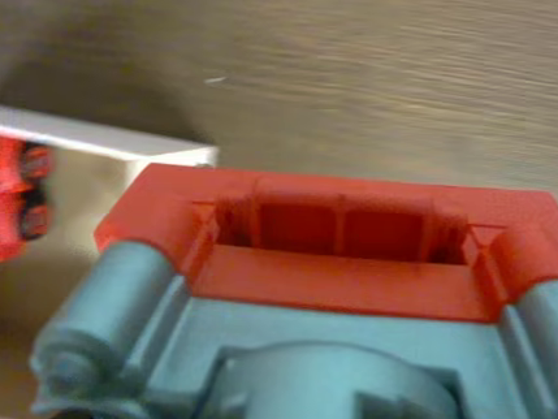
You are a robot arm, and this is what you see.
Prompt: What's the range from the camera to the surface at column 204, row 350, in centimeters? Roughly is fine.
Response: 6

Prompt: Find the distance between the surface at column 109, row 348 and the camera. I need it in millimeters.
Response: 56

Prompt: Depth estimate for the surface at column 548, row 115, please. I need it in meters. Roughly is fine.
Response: 0.26

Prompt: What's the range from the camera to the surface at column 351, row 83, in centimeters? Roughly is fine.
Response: 28

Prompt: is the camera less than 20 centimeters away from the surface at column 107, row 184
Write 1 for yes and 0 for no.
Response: 0

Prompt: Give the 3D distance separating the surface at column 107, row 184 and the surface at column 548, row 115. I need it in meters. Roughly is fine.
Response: 0.32

